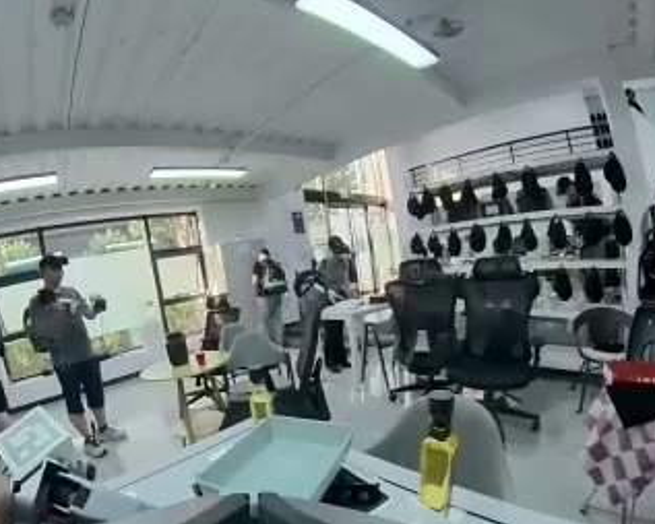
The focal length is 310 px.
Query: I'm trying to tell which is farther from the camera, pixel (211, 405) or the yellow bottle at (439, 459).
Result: Pixel (211, 405)
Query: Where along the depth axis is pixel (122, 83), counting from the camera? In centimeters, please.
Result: Roughly 210 cm
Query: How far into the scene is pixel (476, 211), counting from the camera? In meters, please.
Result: Roughly 3.09 m
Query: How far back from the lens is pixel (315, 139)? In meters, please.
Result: Roughly 4.34 m
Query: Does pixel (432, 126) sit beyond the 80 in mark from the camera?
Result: Yes
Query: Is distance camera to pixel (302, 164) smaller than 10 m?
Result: Yes
